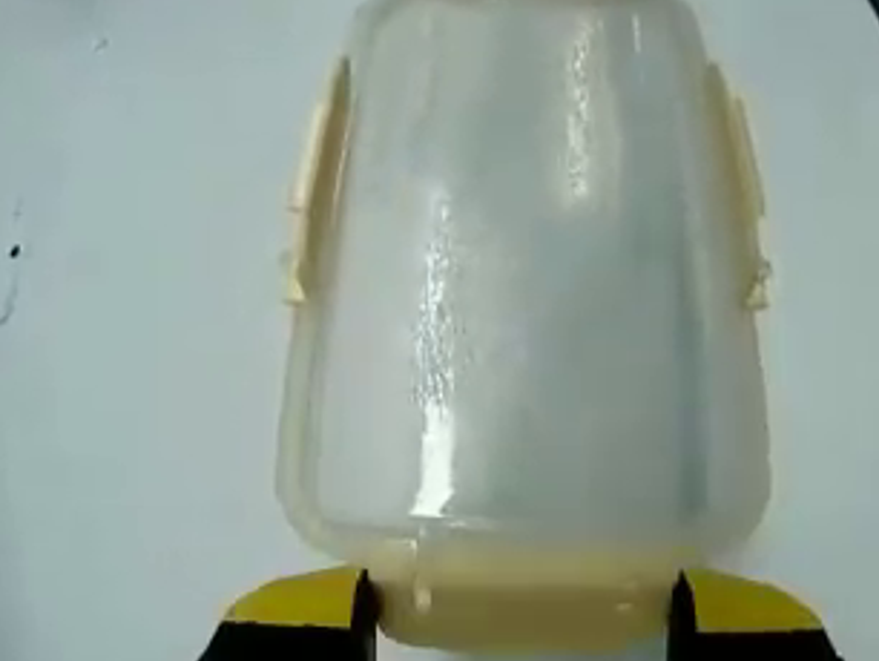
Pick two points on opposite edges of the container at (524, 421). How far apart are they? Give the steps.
True size ≈ 10.6 cm
Edges: (297, 304), (759, 304)
Size in pixels = 759 − 297 = 462 px
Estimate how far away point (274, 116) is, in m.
0.330
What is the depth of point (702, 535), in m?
0.117
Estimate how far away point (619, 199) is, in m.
0.139
